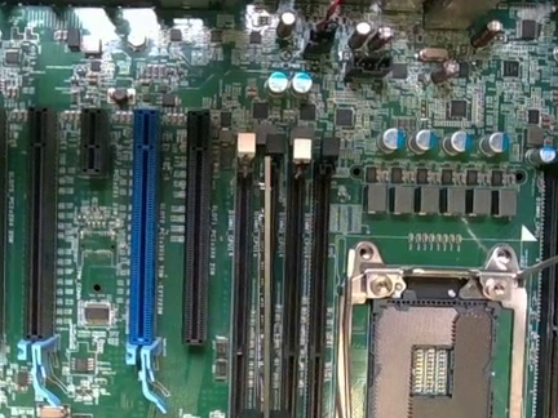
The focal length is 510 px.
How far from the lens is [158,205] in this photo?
198 mm

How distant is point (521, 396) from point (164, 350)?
14.7 centimetres

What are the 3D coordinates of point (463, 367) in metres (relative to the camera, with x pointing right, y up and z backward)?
(0.074, -0.064, -0.210)

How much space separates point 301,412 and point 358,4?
0.165 meters

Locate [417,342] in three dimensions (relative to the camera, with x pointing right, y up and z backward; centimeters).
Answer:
(5.5, -5.4, -20.8)

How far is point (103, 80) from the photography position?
200 millimetres

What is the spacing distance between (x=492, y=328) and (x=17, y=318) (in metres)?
0.191

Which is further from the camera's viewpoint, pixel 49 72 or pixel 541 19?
pixel 541 19

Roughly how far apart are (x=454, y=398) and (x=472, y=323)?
0.031 m

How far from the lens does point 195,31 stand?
0.205 m

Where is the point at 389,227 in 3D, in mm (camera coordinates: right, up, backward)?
(44, -8, -210)

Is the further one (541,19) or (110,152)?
(541,19)

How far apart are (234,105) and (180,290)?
0.078m

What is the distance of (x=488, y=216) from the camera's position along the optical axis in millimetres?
214

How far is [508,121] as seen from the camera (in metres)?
0.217

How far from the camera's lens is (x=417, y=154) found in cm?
21.2

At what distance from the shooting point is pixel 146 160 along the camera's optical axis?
19.2 cm

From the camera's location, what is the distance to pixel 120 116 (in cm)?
20.0

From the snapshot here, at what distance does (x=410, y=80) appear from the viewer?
0.213m
